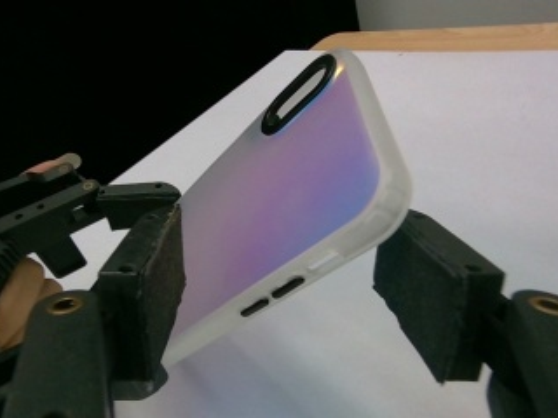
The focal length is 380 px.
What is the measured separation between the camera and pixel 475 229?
24.1 cm

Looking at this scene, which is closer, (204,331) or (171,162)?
(204,331)

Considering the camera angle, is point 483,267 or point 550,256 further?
point 550,256

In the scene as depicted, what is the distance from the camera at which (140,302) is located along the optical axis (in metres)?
0.070

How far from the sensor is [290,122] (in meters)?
0.125

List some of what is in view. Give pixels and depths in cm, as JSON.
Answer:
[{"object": "case", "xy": [288, 190], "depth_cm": 10.7}]

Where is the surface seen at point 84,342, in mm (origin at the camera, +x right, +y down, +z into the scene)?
(-31, 21, 58)

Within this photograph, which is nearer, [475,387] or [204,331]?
[204,331]

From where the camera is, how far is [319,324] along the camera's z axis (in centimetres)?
22.6

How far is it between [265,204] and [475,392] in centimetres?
14.1

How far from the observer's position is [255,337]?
0.768 ft

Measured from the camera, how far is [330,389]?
198 mm

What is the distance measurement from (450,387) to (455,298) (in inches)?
5.36

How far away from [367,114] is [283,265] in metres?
0.043

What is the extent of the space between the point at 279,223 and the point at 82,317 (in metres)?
0.055

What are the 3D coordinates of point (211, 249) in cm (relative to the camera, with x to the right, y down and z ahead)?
(-2.3, 1.4, 12.9)

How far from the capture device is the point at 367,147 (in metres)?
0.090

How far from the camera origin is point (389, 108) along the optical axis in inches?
14.45
